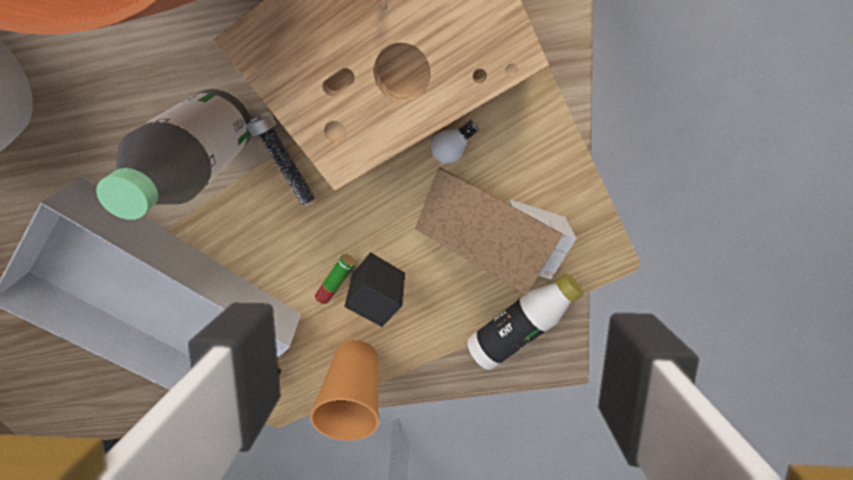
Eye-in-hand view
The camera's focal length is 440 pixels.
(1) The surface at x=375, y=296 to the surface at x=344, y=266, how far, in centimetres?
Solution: 5.4
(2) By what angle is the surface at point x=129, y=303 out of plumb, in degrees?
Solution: 90
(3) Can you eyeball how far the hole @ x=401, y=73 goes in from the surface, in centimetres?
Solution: 2.2
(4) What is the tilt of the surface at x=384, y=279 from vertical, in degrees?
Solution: 0
